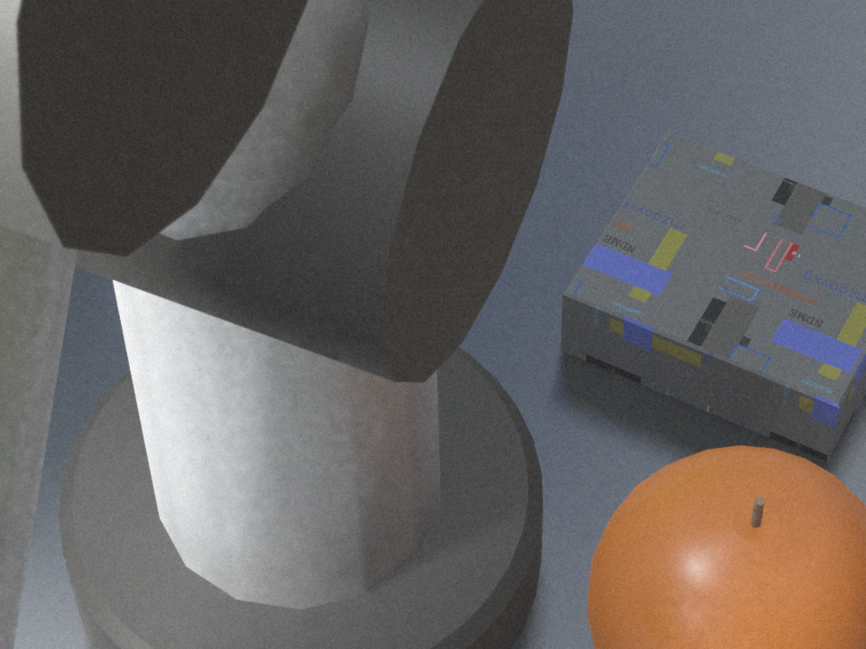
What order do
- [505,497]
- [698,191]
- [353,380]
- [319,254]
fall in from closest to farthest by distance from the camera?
1. [319,254]
2. [353,380]
3. [505,497]
4. [698,191]

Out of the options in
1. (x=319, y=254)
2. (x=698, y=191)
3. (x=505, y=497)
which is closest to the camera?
(x=319, y=254)

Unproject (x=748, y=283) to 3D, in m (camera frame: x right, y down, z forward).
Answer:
(0.090, -0.012, 0.695)

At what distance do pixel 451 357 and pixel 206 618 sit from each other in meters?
0.104

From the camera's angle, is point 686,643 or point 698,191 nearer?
point 686,643

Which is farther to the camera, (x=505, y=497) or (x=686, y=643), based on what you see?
(x=505, y=497)

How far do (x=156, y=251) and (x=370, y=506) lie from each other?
12.5 centimetres

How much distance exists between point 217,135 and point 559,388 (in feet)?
1.149

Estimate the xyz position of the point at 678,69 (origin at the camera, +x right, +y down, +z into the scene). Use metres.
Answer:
(0.079, -0.082, 0.785)

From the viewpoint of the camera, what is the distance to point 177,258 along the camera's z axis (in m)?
0.495

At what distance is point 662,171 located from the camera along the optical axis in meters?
0.721

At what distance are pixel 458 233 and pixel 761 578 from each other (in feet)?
0.433

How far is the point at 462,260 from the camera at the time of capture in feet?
1.707

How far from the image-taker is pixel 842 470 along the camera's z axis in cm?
68.9

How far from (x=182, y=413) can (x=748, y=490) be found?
14.1 cm

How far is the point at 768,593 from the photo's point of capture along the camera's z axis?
1.915 feet

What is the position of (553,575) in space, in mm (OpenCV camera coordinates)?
(33, 69, 670)

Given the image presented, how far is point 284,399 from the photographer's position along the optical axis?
1.810 ft

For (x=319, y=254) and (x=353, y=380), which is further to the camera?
(x=353, y=380)

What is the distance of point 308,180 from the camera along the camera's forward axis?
472 millimetres

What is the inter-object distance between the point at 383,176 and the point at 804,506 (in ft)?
0.592

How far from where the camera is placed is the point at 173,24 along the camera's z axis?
34.0cm

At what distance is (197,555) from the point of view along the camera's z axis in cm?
62.3
